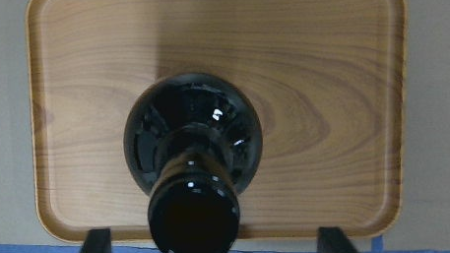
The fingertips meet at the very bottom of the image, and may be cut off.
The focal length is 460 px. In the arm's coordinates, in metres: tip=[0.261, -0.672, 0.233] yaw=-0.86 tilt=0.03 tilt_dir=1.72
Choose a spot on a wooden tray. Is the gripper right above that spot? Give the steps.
Wooden tray: pixel (302, 62)
Where the gripper would land: (199, 127)
Error right in the picture ≈ 0.087 m
Error up in the picture ≈ 0.056 m
Picture right, in the arm's axes = (cos(yaw), sin(yaw)) = (cos(-0.86), sin(-0.86)) = (0.652, -0.758)
Picture up, in the arm's axes = (-sin(yaw), cos(yaw)) = (0.758, 0.652)
Move = error right · picture right + error up · picture up = 0.087 · (0.652, -0.758) + 0.056 · (0.758, 0.652) = (0.099, -0.029) m
Target = tip + move = (0.261, -0.672) + (0.099, -0.029) = (0.360, -0.701) m
Length of the move = √(0.099² + (-0.029)²) = 0.103 m
Lined up (within 0.02 m)? 0.103 ≥ 0.02, so no
